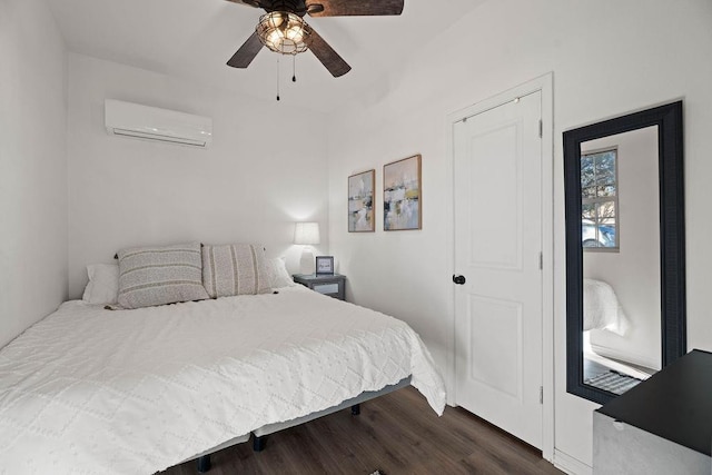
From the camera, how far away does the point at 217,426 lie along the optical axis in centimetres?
129

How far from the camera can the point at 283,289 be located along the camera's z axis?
3.03 meters

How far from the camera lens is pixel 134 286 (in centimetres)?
244

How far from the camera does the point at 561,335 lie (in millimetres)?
1729

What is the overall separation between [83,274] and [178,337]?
1768 millimetres

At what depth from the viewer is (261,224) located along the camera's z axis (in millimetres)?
3549

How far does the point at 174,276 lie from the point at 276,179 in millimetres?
1527

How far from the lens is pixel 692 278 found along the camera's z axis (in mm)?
1278

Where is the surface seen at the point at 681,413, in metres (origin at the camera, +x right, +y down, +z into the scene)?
(0.68, 0.37, 0.68)

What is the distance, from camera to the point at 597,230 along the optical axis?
5.17 feet

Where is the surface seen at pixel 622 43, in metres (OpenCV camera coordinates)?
(1.21, -0.88, 1.49)

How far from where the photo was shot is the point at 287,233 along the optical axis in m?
3.71

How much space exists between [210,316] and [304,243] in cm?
162

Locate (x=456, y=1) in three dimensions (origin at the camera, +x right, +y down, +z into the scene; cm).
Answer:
(64, -150, 208)

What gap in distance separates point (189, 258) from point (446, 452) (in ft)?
7.76

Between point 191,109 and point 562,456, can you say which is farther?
point 191,109

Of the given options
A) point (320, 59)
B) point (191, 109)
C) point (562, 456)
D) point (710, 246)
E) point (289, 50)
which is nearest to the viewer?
point (710, 246)

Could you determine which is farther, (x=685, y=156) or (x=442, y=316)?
(x=442, y=316)

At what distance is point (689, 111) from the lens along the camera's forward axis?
1293 millimetres

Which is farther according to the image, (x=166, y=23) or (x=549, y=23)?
(x=166, y=23)

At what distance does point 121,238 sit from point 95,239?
0.61 feet

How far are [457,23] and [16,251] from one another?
9.64 feet

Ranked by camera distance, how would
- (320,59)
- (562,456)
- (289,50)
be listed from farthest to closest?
(289,50)
(320,59)
(562,456)
